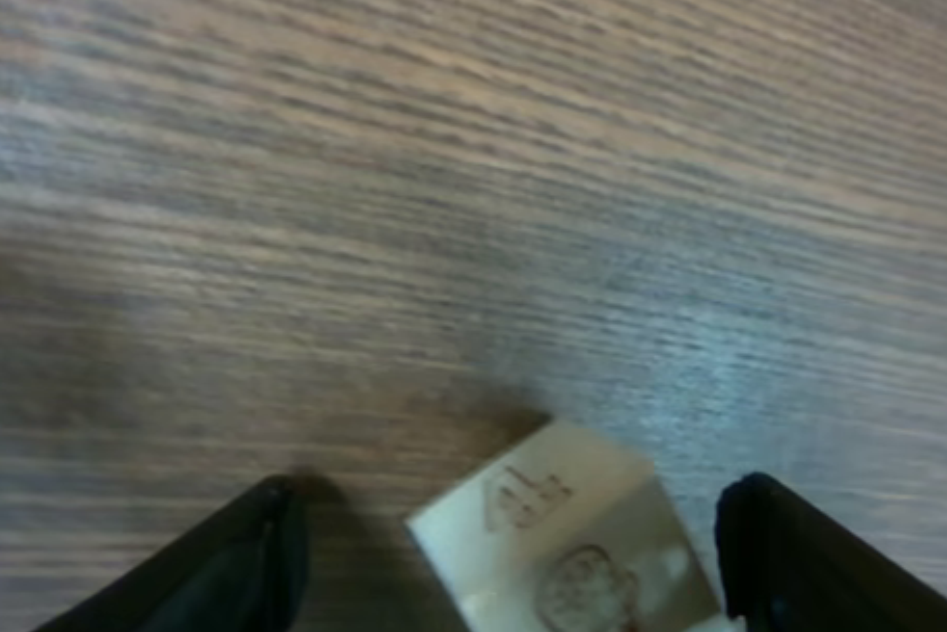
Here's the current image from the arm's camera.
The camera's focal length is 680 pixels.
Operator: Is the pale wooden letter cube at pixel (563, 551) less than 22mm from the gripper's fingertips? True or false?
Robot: true
